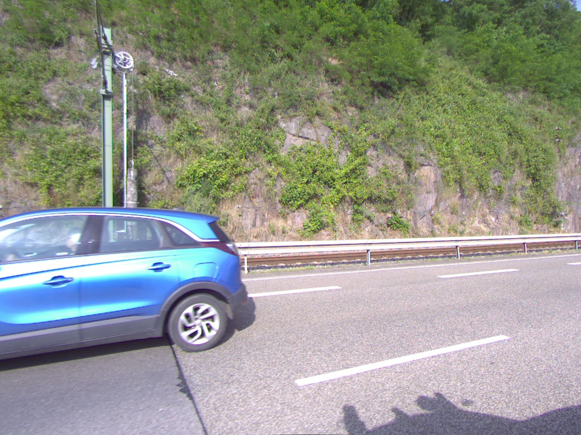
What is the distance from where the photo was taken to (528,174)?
1046 inches

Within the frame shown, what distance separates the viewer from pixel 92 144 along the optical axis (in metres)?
14.7

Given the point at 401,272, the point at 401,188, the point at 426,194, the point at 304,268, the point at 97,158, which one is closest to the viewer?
the point at 304,268

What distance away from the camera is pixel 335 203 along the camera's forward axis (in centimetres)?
1822

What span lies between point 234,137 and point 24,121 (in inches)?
322

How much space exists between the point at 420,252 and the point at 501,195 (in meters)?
15.8

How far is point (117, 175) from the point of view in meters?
14.0

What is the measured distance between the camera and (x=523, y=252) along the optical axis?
42.1 ft

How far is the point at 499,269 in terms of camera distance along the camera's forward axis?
9047 mm

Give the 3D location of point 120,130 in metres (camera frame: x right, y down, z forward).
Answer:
(-6.04, -2.98, 13.13)

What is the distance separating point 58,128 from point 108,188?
4117 mm

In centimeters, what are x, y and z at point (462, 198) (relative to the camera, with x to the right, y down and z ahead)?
(1134, -119, 2293)

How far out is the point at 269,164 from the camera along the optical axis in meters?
17.0

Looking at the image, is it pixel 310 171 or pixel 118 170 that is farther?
pixel 310 171

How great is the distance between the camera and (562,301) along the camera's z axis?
5.80 meters

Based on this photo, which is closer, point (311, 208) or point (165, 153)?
point (165, 153)

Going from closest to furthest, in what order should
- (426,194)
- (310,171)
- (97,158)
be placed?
1. (97,158)
2. (310,171)
3. (426,194)

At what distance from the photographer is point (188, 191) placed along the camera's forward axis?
1477 centimetres

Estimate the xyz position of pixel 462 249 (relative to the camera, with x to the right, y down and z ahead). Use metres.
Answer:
(6.97, 1.23, 14.07)

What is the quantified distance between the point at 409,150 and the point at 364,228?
4959mm

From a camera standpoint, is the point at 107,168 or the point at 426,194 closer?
the point at 107,168

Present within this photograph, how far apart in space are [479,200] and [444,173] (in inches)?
153

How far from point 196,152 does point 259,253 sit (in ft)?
36.8
